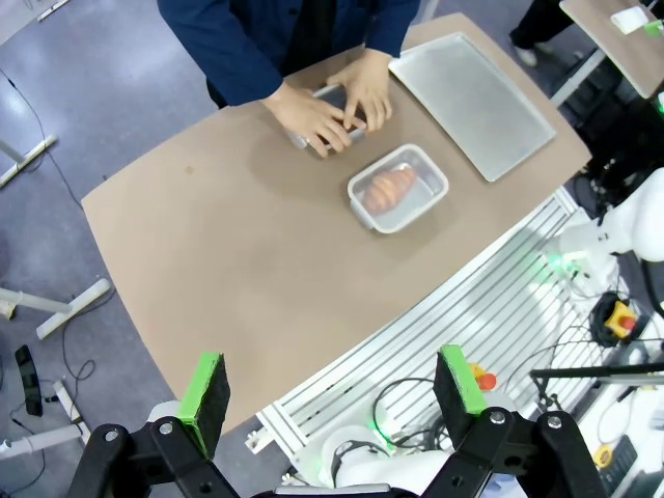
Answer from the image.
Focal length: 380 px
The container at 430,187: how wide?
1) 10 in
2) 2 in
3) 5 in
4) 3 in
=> 3) 5 in
